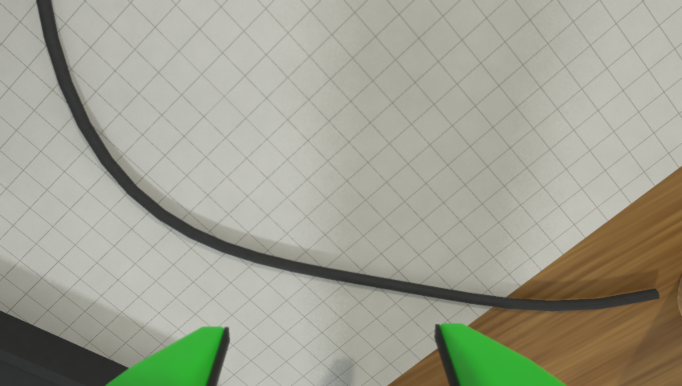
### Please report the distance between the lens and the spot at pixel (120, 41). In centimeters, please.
around 16.2 centimeters

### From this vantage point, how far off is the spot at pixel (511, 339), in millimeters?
around 203 millimeters

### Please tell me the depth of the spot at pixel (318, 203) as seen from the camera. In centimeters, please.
around 18.1 centimeters

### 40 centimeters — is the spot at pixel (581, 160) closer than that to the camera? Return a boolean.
true

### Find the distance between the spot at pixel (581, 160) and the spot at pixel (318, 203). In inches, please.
around 3.6 inches

